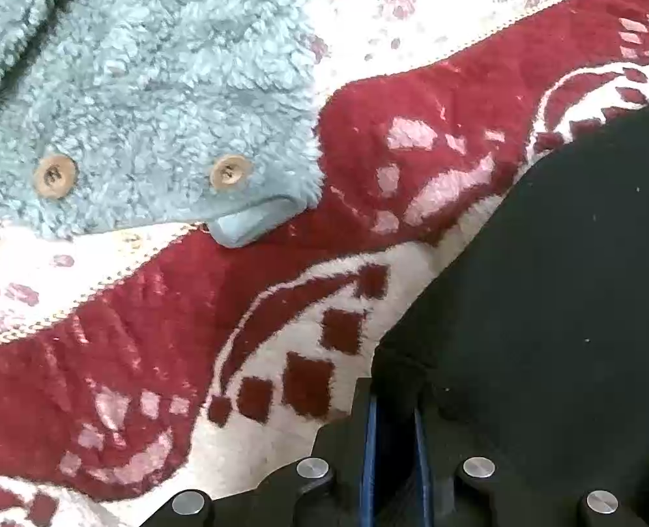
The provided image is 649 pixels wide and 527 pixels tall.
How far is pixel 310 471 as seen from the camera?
0.252 ft

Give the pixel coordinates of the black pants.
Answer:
[644,301]

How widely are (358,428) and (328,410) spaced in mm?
108

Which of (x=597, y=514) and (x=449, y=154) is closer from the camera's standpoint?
(x=597, y=514)

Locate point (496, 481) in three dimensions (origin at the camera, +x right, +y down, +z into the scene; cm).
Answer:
(3.3, 4.3, 6.6)

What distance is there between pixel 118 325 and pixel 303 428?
0.15 metres

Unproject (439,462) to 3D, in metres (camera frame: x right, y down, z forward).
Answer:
(0.024, 0.043, 0.076)

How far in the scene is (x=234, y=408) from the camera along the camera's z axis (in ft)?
0.70

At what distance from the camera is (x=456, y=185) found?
22.7 cm

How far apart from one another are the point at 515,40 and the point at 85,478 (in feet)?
1.55

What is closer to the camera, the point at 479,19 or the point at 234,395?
the point at 234,395

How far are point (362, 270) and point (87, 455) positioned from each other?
0.758 feet

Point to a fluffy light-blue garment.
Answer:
(122, 47)

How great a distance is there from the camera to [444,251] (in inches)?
8.23

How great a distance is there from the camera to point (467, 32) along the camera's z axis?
10.90 inches

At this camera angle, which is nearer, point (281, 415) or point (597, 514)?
point (597, 514)

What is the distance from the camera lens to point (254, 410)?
0.690 feet

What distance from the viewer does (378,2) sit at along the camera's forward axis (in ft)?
0.80

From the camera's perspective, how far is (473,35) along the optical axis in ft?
0.92
